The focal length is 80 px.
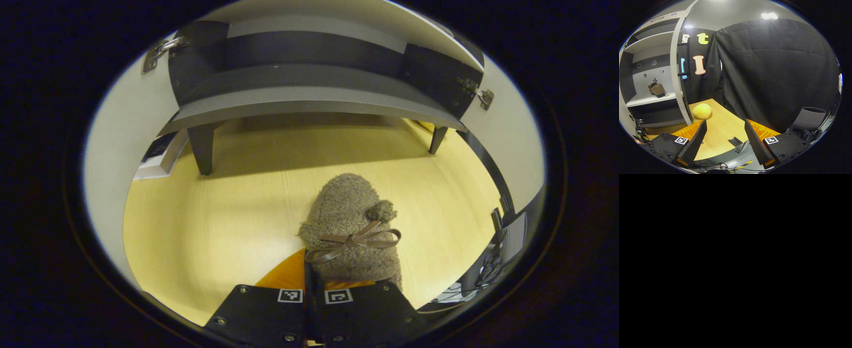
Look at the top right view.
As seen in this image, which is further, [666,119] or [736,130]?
[736,130]

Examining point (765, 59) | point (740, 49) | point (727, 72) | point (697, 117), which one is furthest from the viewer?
point (727, 72)

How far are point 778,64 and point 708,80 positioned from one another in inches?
36.46

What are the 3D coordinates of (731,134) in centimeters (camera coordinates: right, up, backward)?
(-2.2, -40.0, -47.8)

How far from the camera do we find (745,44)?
77.9 cm

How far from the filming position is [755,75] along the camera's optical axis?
81.9cm

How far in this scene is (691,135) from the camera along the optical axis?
0.072 m

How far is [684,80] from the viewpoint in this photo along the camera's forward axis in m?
0.799

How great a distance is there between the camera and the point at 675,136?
2.04 inches

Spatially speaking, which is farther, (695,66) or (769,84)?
(695,66)

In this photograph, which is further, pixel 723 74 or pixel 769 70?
pixel 723 74

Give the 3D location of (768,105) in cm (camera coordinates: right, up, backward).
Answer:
(38.5, -22.8, -80.1)

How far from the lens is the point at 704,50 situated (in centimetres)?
95.0

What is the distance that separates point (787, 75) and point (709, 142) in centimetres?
90.1

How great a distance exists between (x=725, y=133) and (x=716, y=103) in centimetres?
48.6

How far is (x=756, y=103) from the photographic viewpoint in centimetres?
90.8

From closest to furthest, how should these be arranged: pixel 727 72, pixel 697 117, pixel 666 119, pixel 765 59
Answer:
pixel 666 119 < pixel 697 117 < pixel 765 59 < pixel 727 72

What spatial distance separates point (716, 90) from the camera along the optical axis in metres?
1.152

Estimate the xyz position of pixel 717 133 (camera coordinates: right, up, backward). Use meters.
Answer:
(-0.126, -0.402, -0.470)

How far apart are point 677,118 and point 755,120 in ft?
2.905

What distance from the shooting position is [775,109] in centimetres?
75.6

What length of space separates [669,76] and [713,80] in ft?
2.192

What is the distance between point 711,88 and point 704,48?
702mm
